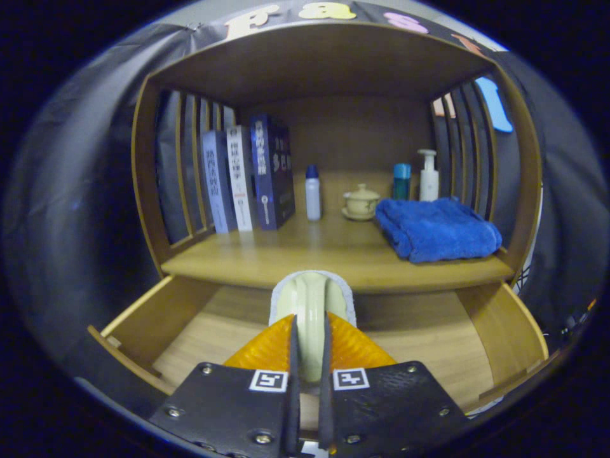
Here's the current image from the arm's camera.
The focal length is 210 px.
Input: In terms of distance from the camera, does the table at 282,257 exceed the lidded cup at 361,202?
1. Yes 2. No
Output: 2
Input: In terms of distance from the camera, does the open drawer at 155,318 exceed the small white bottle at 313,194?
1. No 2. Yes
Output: 1
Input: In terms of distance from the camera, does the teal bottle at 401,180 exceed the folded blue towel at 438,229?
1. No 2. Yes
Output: 2
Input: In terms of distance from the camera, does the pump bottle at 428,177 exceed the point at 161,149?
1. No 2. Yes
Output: 1
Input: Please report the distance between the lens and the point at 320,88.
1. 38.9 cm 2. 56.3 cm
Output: 1
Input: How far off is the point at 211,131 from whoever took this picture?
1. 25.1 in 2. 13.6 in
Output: 2
